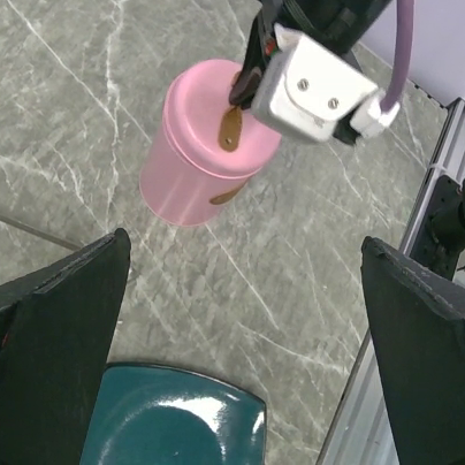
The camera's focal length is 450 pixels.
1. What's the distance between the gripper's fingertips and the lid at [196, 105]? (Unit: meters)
0.253 m
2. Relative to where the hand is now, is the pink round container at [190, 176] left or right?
Left
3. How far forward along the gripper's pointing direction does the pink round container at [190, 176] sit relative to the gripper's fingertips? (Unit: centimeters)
18.8 cm
